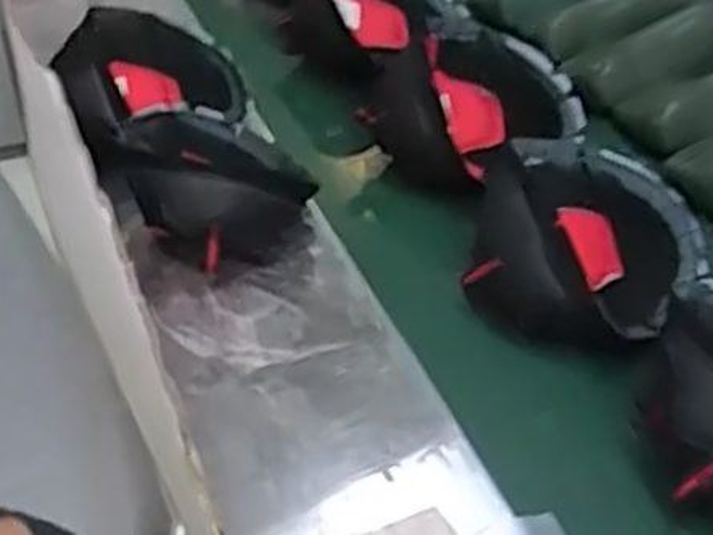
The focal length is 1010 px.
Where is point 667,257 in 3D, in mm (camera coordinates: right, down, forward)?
(242, -8, 794)

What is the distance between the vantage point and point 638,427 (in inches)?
26.39

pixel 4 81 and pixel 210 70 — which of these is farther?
pixel 210 70

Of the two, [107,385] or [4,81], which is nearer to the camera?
[107,385]

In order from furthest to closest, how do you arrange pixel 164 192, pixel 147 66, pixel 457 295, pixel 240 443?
pixel 147 66
pixel 457 295
pixel 164 192
pixel 240 443

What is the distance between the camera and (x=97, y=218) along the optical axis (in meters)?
0.629

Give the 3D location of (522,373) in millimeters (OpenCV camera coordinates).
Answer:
(121, 77, 742)

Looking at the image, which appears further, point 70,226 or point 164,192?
point 164,192

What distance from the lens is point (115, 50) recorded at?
86.4cm

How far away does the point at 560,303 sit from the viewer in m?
0.724

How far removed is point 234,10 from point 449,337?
0.482 m

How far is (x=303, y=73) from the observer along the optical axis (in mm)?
997

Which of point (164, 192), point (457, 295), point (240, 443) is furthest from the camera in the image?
point (457, 295)

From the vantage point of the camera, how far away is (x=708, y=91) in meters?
0.882

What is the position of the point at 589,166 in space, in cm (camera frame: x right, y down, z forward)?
(18.0, -7.8, 78.7)

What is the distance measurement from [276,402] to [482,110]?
36.4cm

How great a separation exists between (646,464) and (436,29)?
43.2 centimetres

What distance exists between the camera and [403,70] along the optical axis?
34.55 inches

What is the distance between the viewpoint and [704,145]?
0.882m

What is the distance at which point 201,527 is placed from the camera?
49.8cm

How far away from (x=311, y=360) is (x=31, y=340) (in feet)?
0.628

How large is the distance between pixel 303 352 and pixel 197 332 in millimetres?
75

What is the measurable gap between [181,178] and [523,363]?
0.281 metres
